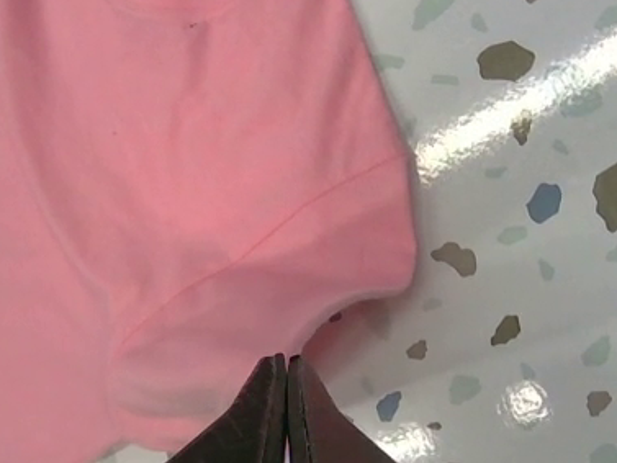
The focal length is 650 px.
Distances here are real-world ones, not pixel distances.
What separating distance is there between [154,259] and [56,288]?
6.9 cm

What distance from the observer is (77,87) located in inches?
13.42

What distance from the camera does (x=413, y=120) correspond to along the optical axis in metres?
0.277

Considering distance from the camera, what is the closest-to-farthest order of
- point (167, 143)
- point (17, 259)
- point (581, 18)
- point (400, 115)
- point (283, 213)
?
point (581, 18) → point (400, 115) → point (283, 213) → point (167, 143) → point (17, 259)

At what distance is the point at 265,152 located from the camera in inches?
11.89

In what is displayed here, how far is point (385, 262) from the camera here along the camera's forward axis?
279mm

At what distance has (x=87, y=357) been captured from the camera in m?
0.347

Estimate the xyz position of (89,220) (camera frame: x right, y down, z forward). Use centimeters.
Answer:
(-11.7, -0.6, 34.2)

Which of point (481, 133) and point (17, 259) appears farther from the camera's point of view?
point (17, 259)

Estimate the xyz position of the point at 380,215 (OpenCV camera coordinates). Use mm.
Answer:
(31, -7, 282)

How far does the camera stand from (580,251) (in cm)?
25.4

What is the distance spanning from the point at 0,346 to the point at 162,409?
0.404 ft

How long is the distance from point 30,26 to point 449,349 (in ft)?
0.899

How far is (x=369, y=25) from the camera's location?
0.283 meters

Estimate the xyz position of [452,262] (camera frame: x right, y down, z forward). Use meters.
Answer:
(0.060, 0.013, 0.272)

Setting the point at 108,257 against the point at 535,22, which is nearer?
the point at 535,22

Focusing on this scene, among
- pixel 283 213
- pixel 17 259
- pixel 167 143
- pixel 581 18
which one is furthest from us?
pixel 17 259

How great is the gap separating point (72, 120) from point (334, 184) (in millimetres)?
150

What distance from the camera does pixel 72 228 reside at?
0.346m

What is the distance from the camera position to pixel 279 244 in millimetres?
301

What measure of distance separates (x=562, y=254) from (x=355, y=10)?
133mm

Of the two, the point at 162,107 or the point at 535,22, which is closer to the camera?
the point at 535,22

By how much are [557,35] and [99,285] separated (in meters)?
0.247
